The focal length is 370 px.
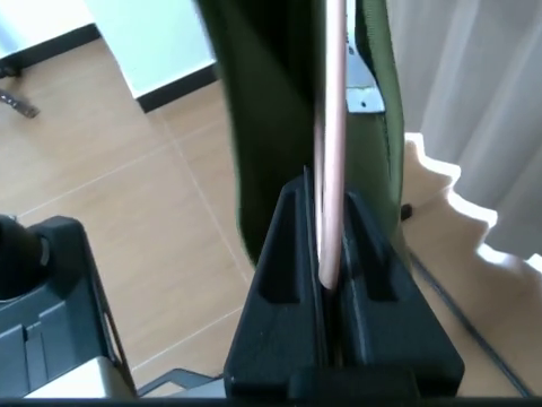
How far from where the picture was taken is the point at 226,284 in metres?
1.181

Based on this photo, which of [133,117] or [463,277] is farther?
[133,117]

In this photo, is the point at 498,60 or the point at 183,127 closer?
the point at 498,60

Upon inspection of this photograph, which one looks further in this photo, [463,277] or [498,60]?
[463,277]

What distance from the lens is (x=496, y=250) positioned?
103.6 cm

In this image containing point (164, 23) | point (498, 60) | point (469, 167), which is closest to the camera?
point (498, 60)

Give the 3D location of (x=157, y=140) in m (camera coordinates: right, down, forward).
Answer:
(-0.482, -0.268, 1.605)

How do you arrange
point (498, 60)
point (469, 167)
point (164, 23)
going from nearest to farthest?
point (498, 60)
point (469, 167)
point (164, 23)

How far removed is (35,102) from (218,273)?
1457 millimetres

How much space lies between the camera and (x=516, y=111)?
753 mm

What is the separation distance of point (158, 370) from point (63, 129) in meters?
1.257

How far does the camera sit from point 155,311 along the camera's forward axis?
118.2 centimetres

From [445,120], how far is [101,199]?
50.20 inches

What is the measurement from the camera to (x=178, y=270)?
1.245m

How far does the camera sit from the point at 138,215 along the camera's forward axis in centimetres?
140.9

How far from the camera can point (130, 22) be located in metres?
1.522

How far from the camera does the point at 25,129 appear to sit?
1.825 meters

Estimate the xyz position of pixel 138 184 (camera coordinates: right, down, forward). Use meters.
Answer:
(-0.523, -0.074, 1.492)

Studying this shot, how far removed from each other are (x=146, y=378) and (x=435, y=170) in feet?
3.577

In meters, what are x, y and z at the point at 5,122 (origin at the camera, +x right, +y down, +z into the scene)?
(-1.315, -0.401, 1.888)

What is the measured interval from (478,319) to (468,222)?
29.6 centimetres

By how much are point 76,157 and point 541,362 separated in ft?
5.946

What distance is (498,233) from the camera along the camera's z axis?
101.7 cm
